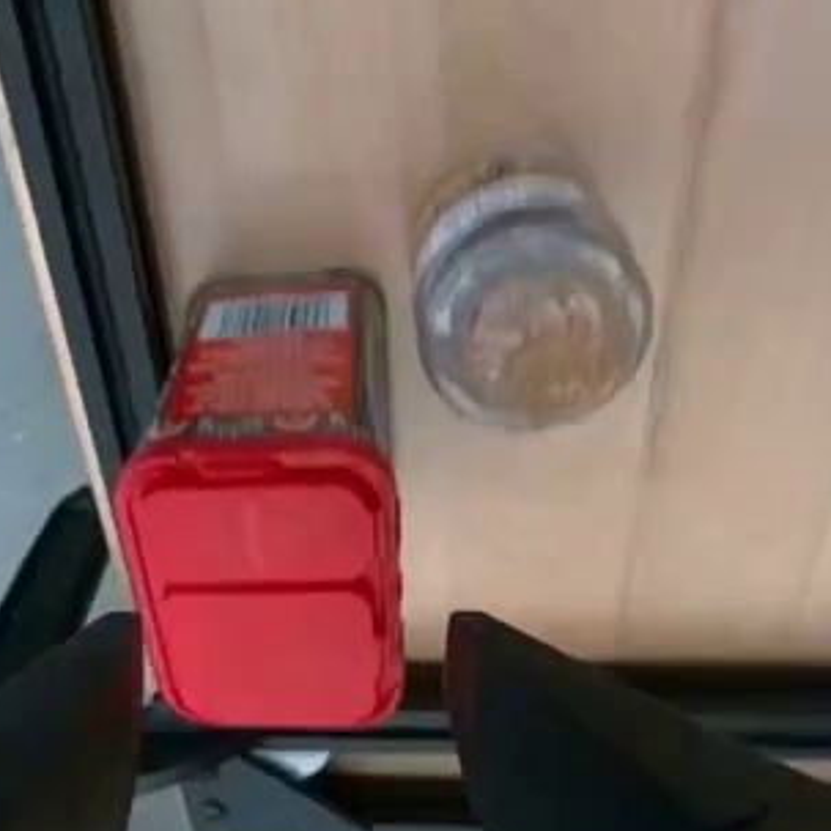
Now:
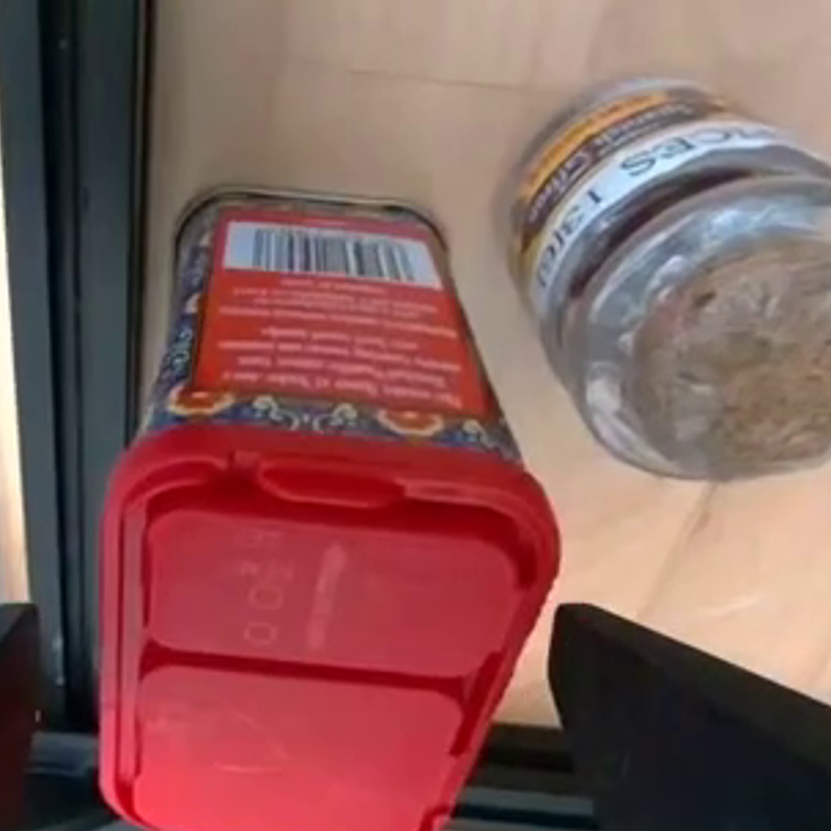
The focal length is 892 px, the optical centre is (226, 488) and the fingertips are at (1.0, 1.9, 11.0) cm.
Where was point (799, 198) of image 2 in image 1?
[539, 229]
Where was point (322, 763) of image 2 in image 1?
[289, 652]
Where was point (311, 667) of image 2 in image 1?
[261, 584]
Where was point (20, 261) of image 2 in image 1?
[81, 363]
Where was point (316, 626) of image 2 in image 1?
[255, 556]
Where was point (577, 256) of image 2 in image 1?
[423, 290]
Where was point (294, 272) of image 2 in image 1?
[245, 334]
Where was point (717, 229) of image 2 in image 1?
[487, 261]
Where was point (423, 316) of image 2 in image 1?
[326, 350]
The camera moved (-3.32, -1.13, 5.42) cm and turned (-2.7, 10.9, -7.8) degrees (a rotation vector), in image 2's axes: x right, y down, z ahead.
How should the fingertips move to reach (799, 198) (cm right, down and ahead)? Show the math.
Same point in image 1: (539, 229)
Lens distortion: small
Corrected for the turn = (539, 229) rotated by (2.7, -10.9, 7.8) degrees = (395, 229)
Parallax in x = 395 - 799 = -404 px
Pixels from centre = 395 - 226 = 169 px
Depth = (focal length × move right - pixels from centre × move ahead) / parallax = (892 × (-3.32) - 169 × 5.42) / (-404) = (-2961.44 - 915.98) / (-404) = -3877.42 / (-404) = 9.6 cm
Right of the camera = (x - centre x) × depth / focal length = (799 - 226) × 9.6 / 892 = 6.2 cm
Down from the camera = (y - centre y) × depth / focal length = (198 - 488) × 9.6 / 892 = -3.1 cm
From the fingertips = (right, down, depth) - fingertips = (6.2, -3.1, 9.6) - (1.0, 1.9, 11.0) = (5.2, -5.0, -1.4) cm
If I closed now, would that point be between the fingertips? no
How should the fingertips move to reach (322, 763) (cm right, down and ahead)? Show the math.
Same point in image 1: (289, 652)
Lens distortion: small
Corrected for the turn = (289, 652) rotated by (2.7, -10.9, 7.8) degrees = (99, 605)
Parallax in x = 99 - 322 = -223 px
Pixels from centre = 99 - 226 = -127 px
Depth = (focal length × move right - pixels from centre × move ahead) / parallax = (892 × (-3.32) - (-127) × 5.42) / (-223) = (-2961.44 - (-688.34)) / (-223) = -2273.1 / (-223) = 10.2 cm
Right of the camera = (x - centre x) × depth / focal length = (322 - 226) × 10.2 / 892 = 1.1 cm
Down from the camera = (y - centre y) × depth / focal length = (763 - 488) × 10.2 / 892 = 3.1 cm
From the fingertips = (right, down, depth) - fingertips = (1.1, 3.1, 10.2) - (1.0, 1.9, 11.0) = (0.1, 1.2, -0.8) cm
If I closed now, would that point be between the fingertips? yes
